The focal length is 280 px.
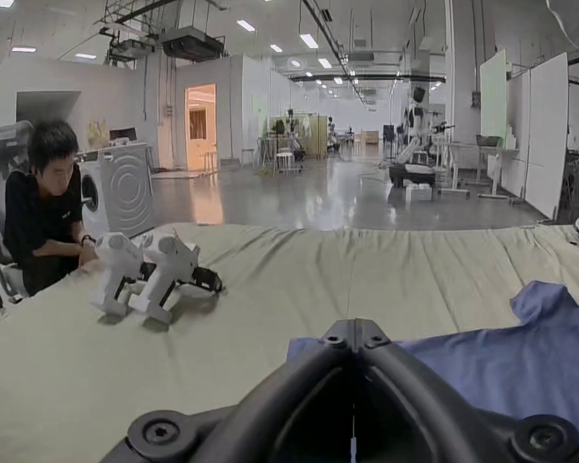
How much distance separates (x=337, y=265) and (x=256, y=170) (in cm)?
578.2

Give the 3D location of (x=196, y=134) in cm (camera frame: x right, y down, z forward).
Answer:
(-265.7, -256.1, 721.2)

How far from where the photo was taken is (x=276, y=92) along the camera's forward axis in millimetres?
6990

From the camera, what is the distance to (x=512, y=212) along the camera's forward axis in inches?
96.98

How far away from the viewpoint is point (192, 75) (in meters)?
6.602

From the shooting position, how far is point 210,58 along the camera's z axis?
6374mm

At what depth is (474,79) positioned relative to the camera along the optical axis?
4.207 metres

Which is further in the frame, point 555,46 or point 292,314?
point 555,46

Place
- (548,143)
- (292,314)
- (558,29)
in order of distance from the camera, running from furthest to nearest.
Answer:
1. (558,29)
2. (548,143)
3. (292,314)

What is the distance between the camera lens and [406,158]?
379.7 cm

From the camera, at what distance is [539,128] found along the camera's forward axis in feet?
6.803

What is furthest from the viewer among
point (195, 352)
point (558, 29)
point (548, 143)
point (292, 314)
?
point (558, 29)

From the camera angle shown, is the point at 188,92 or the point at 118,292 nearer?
the point at 118,292

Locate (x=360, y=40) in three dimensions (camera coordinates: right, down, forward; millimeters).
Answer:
(1705, -5200, 6195)

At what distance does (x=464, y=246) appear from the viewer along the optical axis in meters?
0.785

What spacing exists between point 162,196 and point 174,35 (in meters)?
3.824

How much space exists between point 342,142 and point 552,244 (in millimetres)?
6272

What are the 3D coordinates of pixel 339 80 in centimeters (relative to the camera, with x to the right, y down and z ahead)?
(115.4, -388.6, 636.6)

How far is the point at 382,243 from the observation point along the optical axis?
0.881m

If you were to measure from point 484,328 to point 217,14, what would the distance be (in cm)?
794.0

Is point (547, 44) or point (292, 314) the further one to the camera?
point (547, 44)

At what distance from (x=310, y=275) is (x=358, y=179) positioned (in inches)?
165.10

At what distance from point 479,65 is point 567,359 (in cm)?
625.3
